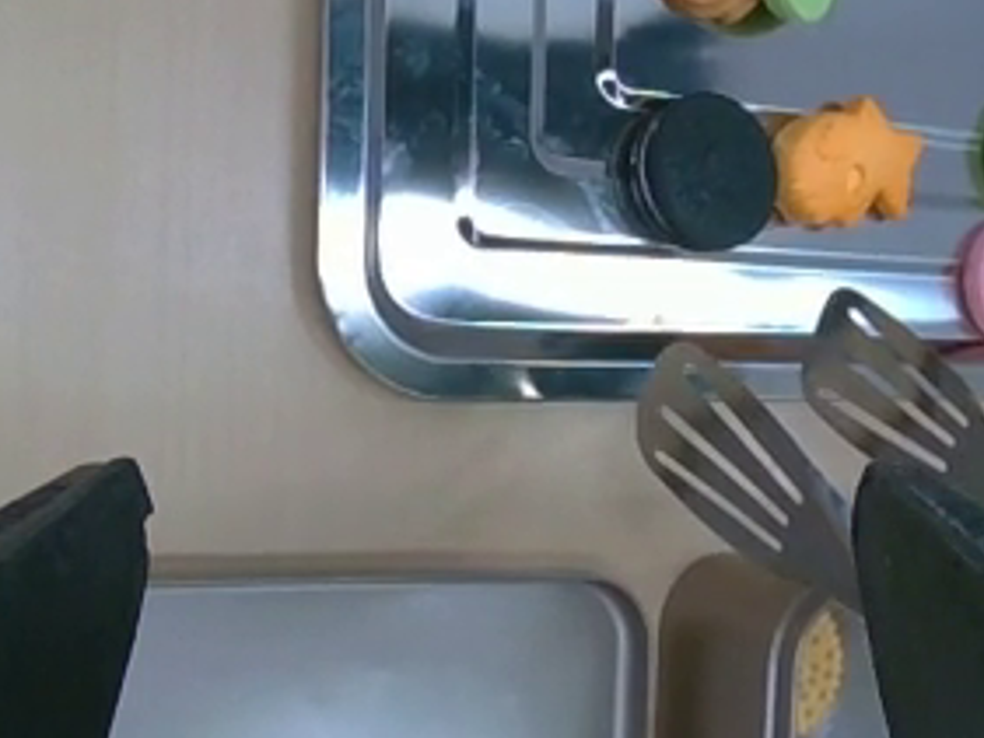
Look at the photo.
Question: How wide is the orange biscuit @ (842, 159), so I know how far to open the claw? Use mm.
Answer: 35 mm

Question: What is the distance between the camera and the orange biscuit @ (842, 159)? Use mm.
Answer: 418 mm

